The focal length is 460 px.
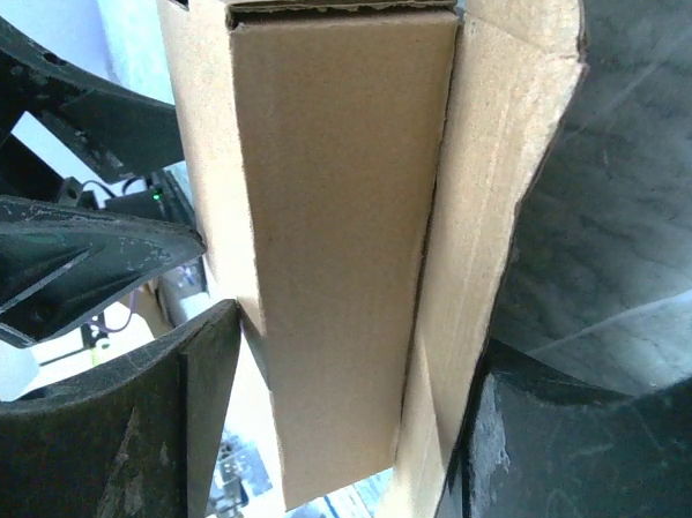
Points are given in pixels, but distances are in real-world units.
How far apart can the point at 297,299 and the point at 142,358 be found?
0.037 metres

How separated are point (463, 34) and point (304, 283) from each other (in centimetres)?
6.4

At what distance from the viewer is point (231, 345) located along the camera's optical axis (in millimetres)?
135

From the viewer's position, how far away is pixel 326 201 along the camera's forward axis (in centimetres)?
9.9

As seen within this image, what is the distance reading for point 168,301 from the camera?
809mm

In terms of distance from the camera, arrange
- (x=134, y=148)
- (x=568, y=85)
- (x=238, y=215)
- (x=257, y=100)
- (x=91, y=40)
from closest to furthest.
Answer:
(x=568, y=85)
(x=257, y=100)
(x=238, y=215)
(x=134, y=148)
(x=91, y=40)

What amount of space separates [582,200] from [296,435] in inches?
4.22

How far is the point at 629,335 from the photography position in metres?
0.099

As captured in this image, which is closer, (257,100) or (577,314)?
(257,100)

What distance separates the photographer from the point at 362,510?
0.945ft

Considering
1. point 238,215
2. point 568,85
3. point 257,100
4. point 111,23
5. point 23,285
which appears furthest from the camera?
point 111,23

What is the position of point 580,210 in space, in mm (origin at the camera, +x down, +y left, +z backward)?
(-11, -52, -99)

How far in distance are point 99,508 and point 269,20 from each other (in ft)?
0.274

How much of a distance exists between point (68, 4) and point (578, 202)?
0.684 meters

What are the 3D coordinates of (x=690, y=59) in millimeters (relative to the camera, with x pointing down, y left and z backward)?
(-33, -58, -74)

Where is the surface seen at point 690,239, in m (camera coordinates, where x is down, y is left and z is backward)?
(-0.004, -0.064, -0.083)

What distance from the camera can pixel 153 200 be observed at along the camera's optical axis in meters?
0.482

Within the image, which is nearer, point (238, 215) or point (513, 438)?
point (513, 438)

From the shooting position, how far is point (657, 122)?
8.1 cm

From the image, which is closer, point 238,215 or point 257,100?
point 257,100

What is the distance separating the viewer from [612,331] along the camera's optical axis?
102 millimetres

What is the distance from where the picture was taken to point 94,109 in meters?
0.212

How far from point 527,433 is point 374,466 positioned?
0.108 metres
